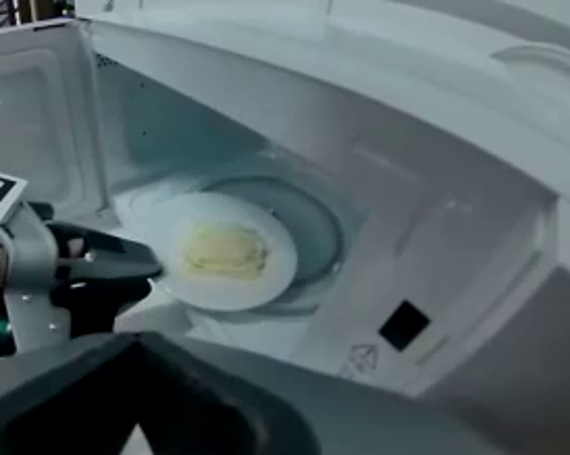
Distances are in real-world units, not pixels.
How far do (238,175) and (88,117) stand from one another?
0.695 ft

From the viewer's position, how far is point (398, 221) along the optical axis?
0.363ft

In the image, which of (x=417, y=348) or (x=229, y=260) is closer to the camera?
(x=417, y=348)

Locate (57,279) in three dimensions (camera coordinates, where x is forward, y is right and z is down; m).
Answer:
(0.145, -0.122, 0.035)

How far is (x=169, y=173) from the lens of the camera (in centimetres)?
37.8

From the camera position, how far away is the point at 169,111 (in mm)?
327

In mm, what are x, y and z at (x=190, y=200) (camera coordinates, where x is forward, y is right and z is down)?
(349, -105, -29)

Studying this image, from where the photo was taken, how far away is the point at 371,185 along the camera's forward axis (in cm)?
11.2

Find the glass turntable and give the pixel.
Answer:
(311,227)

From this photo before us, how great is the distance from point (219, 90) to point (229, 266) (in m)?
0.196

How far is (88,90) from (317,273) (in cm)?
28.9

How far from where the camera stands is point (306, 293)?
12.28 inches

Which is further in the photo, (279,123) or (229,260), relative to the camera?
(229,260)

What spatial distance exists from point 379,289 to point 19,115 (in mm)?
310

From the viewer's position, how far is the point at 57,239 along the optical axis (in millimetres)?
170

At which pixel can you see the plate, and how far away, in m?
[223,252], 0.313 m

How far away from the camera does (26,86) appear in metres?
0.195

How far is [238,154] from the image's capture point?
0.449 m

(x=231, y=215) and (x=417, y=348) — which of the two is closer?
(x=417, y=348)
